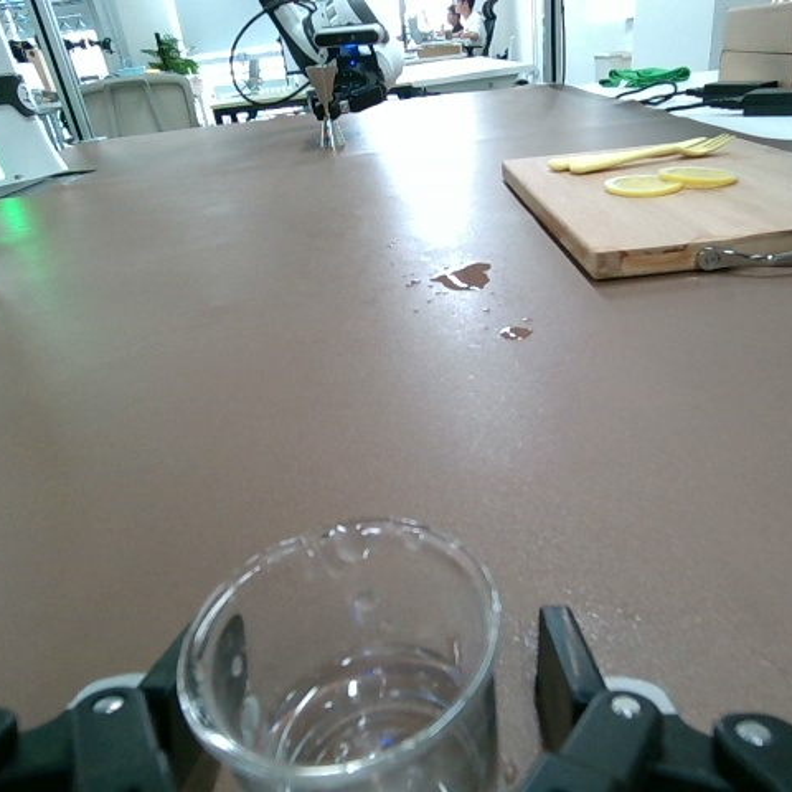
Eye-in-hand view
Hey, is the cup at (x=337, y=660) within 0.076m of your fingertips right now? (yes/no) yes
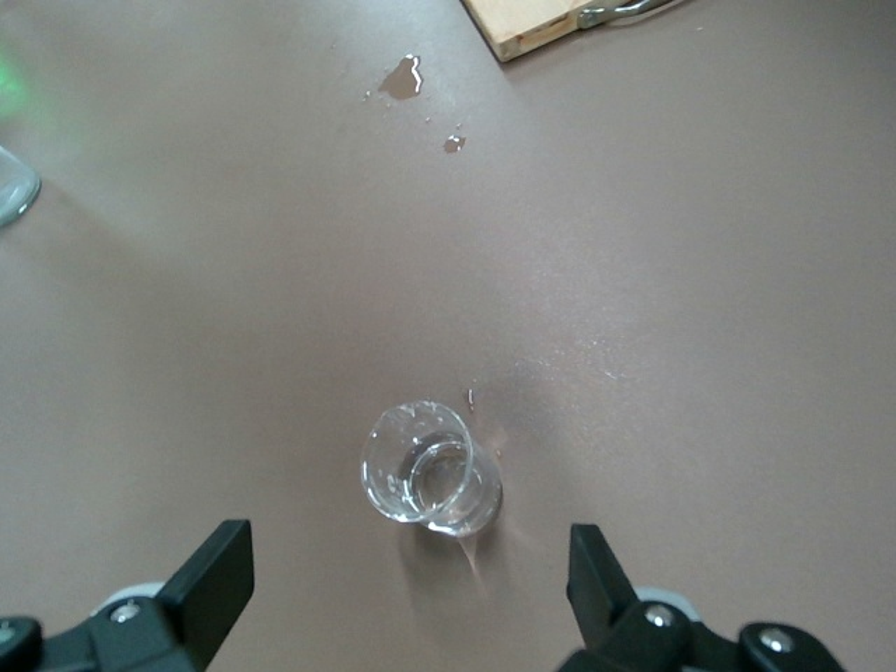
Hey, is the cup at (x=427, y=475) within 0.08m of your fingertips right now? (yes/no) no
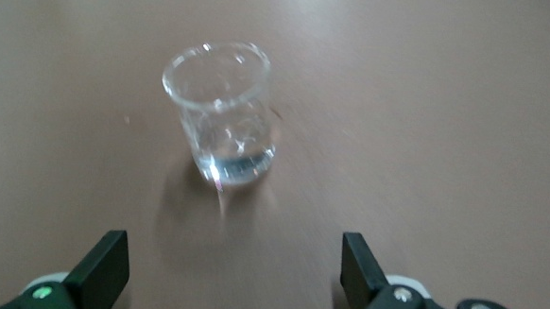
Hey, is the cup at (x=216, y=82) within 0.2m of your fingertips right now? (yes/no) yes
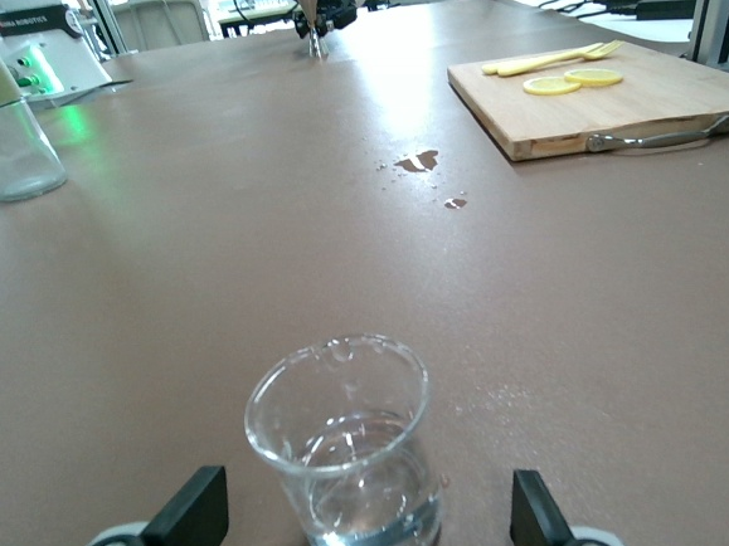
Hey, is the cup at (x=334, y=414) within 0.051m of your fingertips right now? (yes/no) yes
